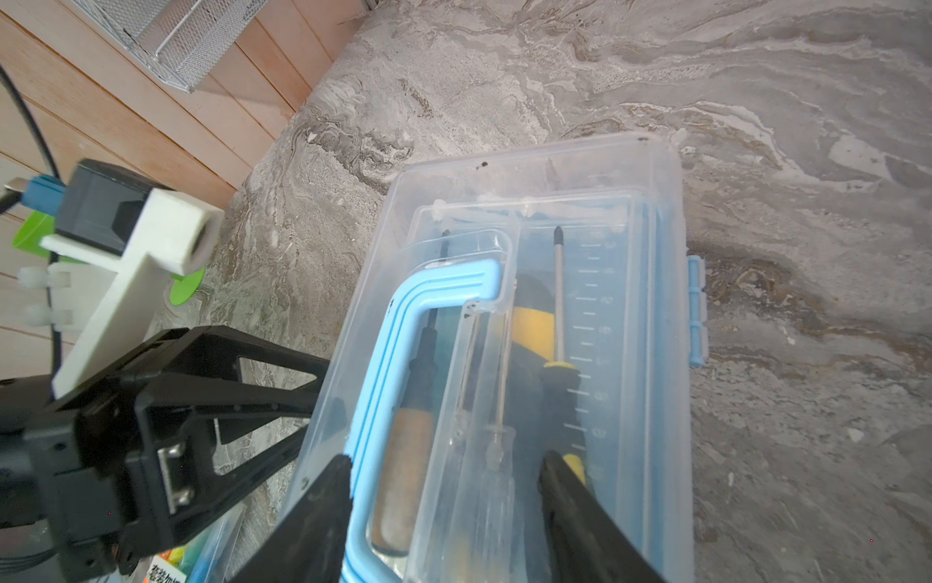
### Is the gripper pointing at the blue handle at pixel x=403, y=312 tightly enough, meaning within 5 cm? (Y/N)
Y

### How much farther forward along the gripper's pointing direction is the blue handle at pixel x=403, y=312 than the fingertips (cm)? A rough figure will do. Leave out the unit.
7

